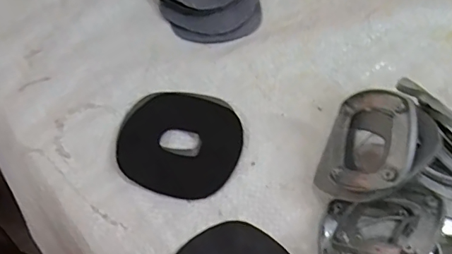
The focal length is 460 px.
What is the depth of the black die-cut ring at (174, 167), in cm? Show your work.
Edge pixels: (116, 145), (242, 145)
Actual size ≈ 8.8 cm
Size in the image = 242 - 116 = 126 px
Distance = focal length * actual size / size in the image = 460 * 8.8 / 126 = 32.1 cm
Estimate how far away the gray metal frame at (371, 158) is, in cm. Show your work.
Edge pixels: (394, 91), (353, 202)
Actual size ≈ 7.3 cm
Size in the image = sqrt((394 - 353)^2 + (202 - 91)^2) = 118 px
Distance = focal length * actual size / size in the image = 460 * 7.3 / 118 = 28.5 cm
